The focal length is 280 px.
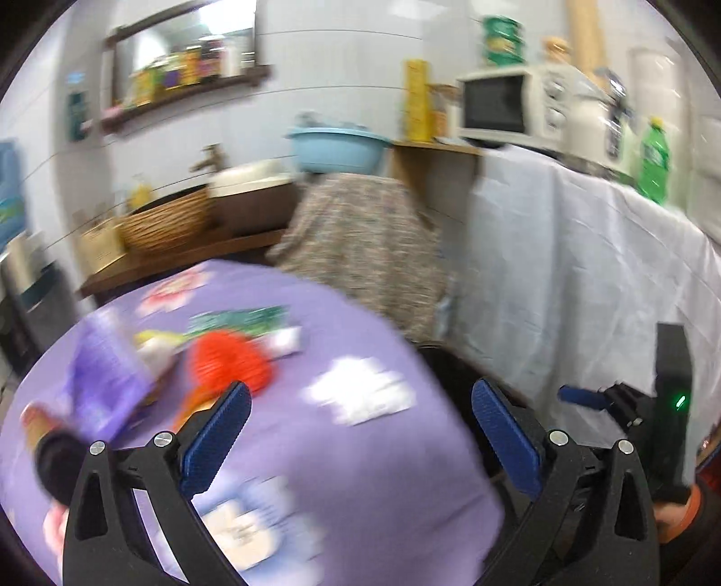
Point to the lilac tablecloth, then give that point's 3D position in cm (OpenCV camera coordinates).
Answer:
(280, 433), at (-7.6, 12.1, 22.8)

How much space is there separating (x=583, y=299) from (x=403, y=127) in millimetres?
1012

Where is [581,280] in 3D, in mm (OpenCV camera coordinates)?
(401, -41, 386)

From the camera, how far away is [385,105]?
1.01 m

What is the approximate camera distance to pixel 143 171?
81.2cm

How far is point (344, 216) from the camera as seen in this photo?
2.469 ft

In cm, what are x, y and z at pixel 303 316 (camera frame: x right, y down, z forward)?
(-7.8, 1.8, 36.1)

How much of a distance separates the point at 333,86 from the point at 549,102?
2.848ft

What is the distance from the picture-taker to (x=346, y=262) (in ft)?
2.72

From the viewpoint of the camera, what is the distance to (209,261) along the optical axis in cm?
50.0

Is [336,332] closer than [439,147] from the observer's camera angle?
Yes

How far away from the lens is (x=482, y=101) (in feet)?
2.06

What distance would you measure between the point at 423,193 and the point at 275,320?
119.6 cm

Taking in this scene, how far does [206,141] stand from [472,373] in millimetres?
1229

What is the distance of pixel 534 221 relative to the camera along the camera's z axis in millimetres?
492

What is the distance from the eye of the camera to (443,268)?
1.02 m

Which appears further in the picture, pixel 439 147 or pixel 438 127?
pixel 438 127

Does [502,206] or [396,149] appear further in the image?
[396,149]

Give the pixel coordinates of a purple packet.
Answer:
(108, 374)
